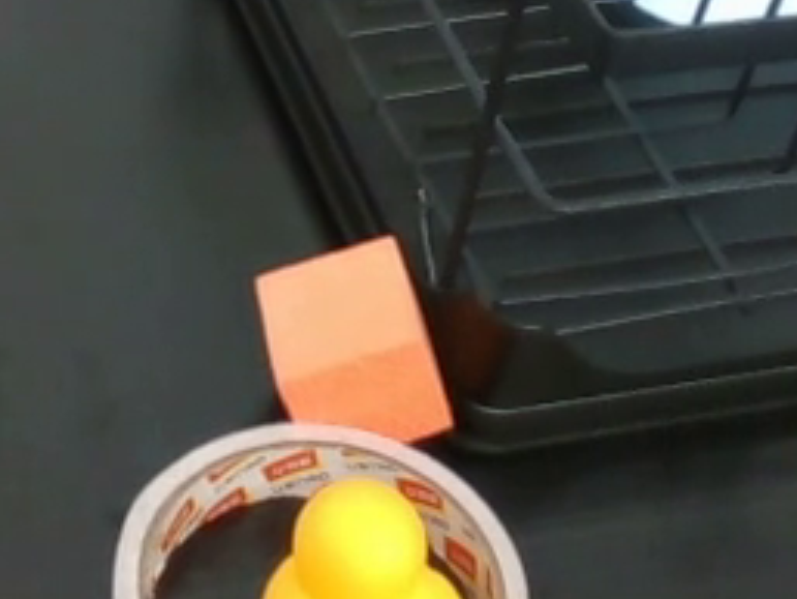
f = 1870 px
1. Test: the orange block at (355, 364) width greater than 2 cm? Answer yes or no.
yes
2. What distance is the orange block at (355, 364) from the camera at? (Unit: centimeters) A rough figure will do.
47 cm
